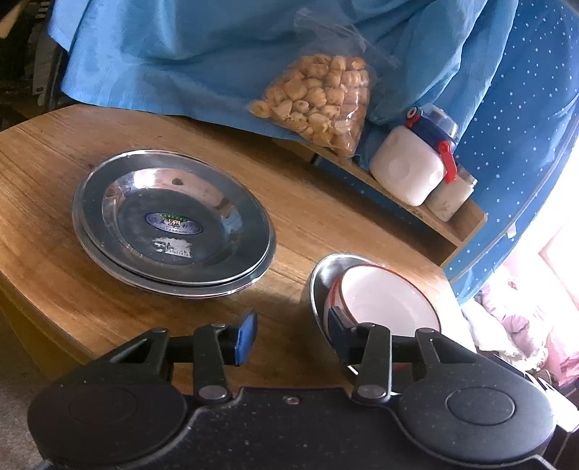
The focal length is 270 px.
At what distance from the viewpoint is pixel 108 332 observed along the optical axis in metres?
0.131

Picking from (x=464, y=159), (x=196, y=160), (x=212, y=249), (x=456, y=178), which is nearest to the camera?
(x=212, y=249)

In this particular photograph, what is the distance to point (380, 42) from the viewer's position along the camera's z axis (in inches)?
14.48

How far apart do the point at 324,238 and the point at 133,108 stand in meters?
0.370

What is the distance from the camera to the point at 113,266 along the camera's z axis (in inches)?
5.15

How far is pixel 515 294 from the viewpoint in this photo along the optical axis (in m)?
1.290

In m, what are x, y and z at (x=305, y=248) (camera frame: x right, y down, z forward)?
(0.014, 0.000, 0.300)

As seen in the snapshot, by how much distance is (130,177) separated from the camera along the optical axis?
20.4 centimetres

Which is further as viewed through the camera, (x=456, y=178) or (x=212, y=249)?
(x=456, y=178)

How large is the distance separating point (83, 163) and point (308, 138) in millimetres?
300

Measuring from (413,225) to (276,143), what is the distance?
0.355 metres

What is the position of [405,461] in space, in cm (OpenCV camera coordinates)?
(2.2, 4.2, 3.8)

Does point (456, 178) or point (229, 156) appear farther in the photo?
point (456, 178)

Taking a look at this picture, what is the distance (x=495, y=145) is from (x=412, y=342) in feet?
1.863

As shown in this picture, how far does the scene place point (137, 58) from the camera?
1.036 ft

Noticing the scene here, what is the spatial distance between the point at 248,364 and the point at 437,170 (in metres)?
0.370

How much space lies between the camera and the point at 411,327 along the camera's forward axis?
0.164 meters

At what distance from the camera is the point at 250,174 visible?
1.202ft

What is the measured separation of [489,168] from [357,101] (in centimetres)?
35.0

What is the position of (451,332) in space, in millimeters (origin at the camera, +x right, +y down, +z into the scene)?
(231, 122, 330)

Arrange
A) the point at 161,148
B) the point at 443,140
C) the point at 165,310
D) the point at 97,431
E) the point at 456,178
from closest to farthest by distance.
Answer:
the point at 97,431 → the point at 165,310 → the point at 161,148 → the point at 443,140 → the point at 456,178

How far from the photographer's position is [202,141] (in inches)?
14.56
